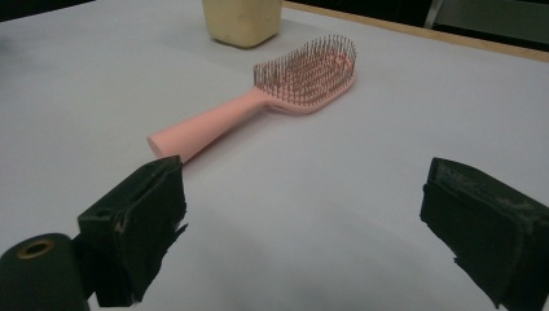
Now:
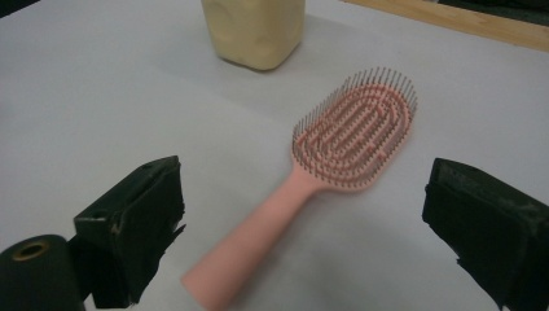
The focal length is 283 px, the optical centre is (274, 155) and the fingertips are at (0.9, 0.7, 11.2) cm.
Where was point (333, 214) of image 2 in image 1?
[279, 126]
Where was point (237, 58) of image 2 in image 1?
[224, 37]
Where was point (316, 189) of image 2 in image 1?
[266, 101]
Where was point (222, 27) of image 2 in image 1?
[213, 10]
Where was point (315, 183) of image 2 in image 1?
[266, 97]
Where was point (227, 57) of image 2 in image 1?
[217, 38]
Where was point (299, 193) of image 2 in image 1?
[251, 103]
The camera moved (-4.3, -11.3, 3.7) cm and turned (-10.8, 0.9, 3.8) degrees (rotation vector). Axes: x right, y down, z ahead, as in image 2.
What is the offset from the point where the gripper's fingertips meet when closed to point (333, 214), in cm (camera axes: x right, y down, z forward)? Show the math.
In image 1: (279, 126)
Lens distortion: small
With the camera's turn undone = (279, 126) rotated by (10.8, -0.9, -3.8) degrees = (271, 70)
Disparity in y = 70 - 214 = -144 px
Pixels from centre = 70 - 155 = -85 px
Depth = (focal length * move down - pixels from centre * move ahead) / disparity = (283 * (-11.3) - (-85) * 3.7) / (-144) = (-3197.9 - (-314.5)) / (-144) = -2883.4 / (-144) = 20.0 cm
Right of the camera = (x - centre x) * depth / focal length = (333 - 274) * 20.0 / 283 = 4.2 cm
Down from the camera = (y - centre y) * depth / focal length = (214 - 155) * 20.0 / 283 = 4.2 cm
From the fingertips = (right, down, depth) - fingertips = (4.2, 4.2, 20.0) - (0.9, 0.7, 11.2) = (3.3, 3.5, 8.8) cm
Between the fingers? no
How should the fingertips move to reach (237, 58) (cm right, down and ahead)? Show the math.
In image 1: (224, 37)
Lens distortion: small
With the camera's turn undone = (224, 37) rotated by (10.8, -0.9, -3.8) degrees = (203, -28)
Disparity in y = -28 - 58 = -86 px
Pixels from centre = -28 - 155 = -183 px
Depth = (focal length * move down - pixels from centre * move ahead) / disparity = (283 * (-11.3) - (-183) * 3.7) / (-86) = (-3197.9 - (-677.1)) / (-86) = -2520.8 / (-86) = 29.3 cm
Right of the camera = (x - centre x) * depth / focal length = (237 - 274) * 29.3 / 283 = -3.8 cm
Down from the camera = (y - centre y) * depth / focal length = (58 - 155) * 29.3 / 283 = -10.0 cm
From the fingertips = (right, down, depth) - fingertips = (-3.8, -10.0, 29.3) - (0.9, 0.7, 11.2) = (-4.7, -10.7, 18.1) cm
Between the fingers? no
